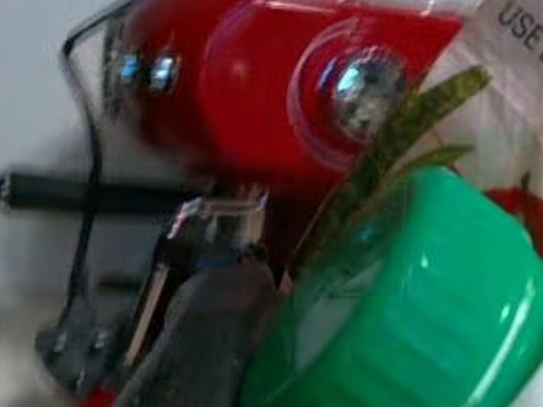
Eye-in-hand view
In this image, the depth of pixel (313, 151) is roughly 38 cm.
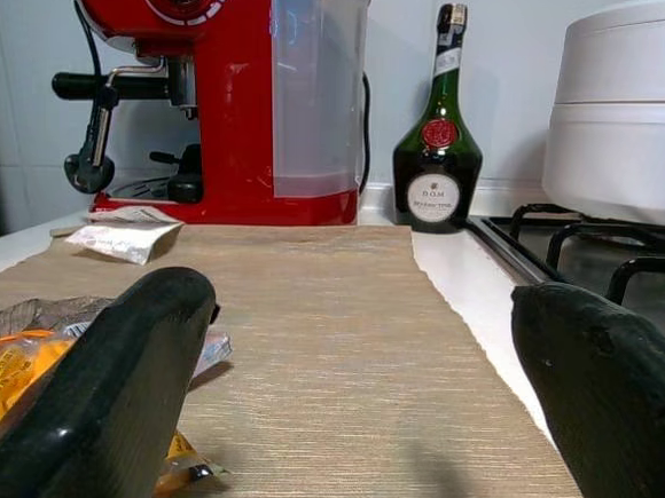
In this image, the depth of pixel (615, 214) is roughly 38 cm.
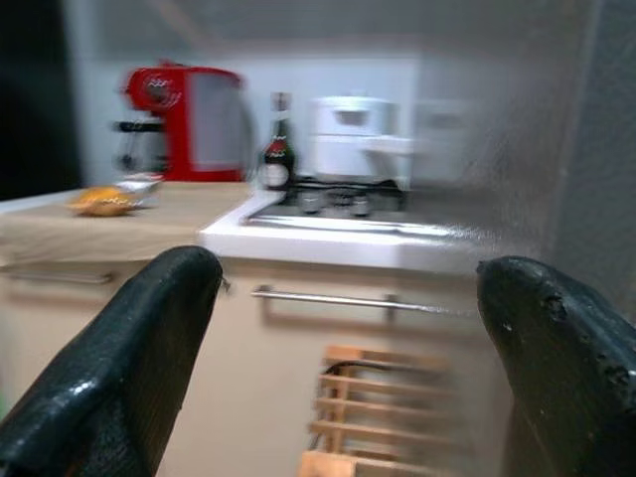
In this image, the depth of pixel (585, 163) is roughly 11 cm.
